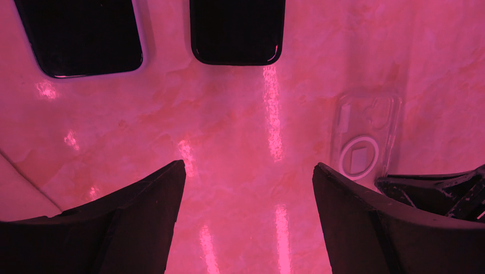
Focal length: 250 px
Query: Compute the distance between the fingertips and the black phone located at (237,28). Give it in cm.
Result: 11.6
